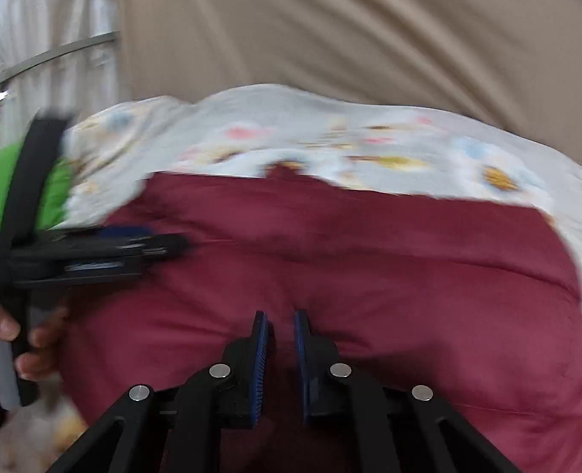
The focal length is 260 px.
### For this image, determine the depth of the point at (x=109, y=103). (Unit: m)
0.606 metres

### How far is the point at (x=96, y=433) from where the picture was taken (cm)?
4.0 centimetres

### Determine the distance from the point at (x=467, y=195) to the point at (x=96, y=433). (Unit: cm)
36.0 centimetres

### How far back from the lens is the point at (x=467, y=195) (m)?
0.264 metres

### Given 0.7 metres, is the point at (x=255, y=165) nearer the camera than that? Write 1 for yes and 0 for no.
1

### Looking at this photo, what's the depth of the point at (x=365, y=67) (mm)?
418 millimetres

